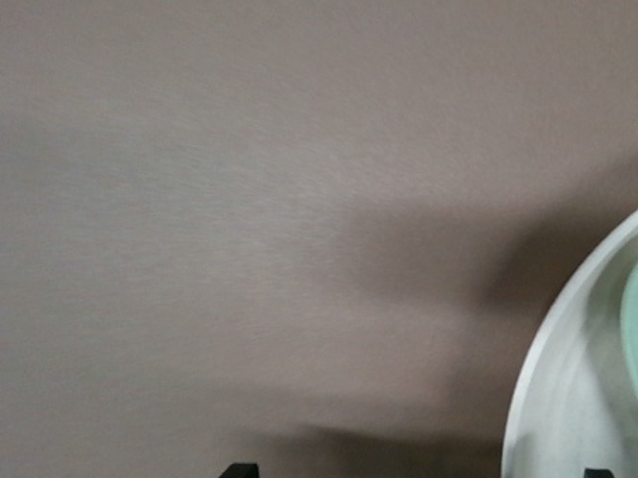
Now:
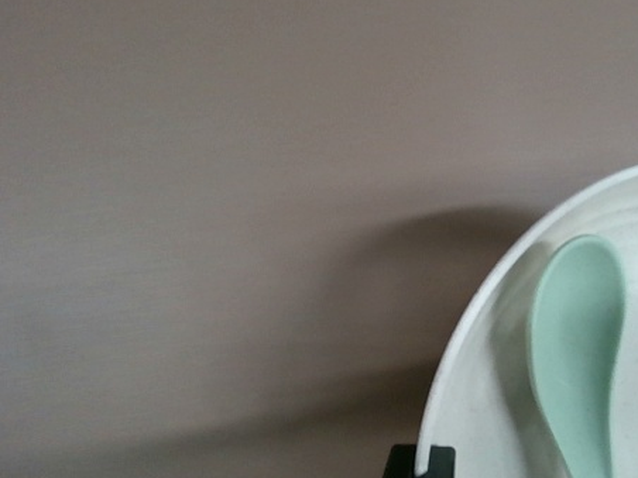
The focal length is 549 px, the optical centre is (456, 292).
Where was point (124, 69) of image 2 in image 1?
out of view
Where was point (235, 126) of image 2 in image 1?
out of view
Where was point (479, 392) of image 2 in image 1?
moved
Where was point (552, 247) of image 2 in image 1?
moved
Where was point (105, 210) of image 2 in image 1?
out of view
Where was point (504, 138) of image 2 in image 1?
out of view
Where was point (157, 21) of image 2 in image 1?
out of view
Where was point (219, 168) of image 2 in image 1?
out of view
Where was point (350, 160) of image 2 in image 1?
out of view
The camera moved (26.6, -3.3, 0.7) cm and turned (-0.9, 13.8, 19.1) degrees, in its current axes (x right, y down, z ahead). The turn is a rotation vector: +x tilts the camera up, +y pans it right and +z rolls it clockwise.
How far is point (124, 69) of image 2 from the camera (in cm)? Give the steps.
Match in image 1: out of view, so can't triangulate
Estimated depth: about 20.3 cm
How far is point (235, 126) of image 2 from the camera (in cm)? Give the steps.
Match in image 1: out of view, so can't triangulate
Estimated depth: about 21.3 cm
